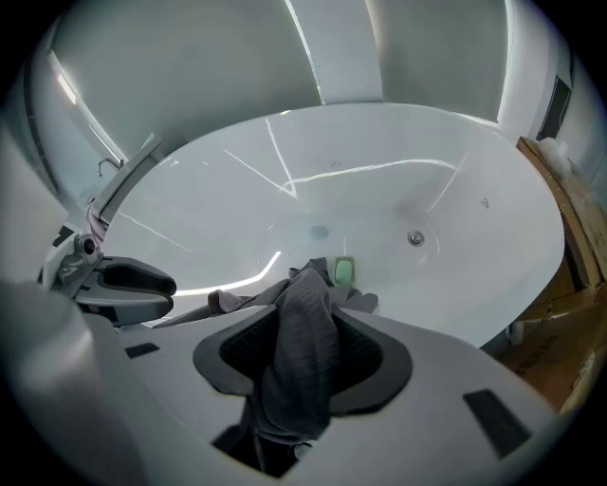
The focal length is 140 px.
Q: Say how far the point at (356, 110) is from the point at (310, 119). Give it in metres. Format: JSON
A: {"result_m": 0.153}
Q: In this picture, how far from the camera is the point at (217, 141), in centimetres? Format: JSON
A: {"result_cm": 46.4}
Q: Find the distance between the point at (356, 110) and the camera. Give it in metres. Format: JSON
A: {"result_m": 0.358}
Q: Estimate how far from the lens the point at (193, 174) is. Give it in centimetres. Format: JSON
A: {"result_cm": 48.5}
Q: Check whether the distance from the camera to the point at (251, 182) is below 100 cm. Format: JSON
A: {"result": true}
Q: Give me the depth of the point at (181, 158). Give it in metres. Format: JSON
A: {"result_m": 0.447}
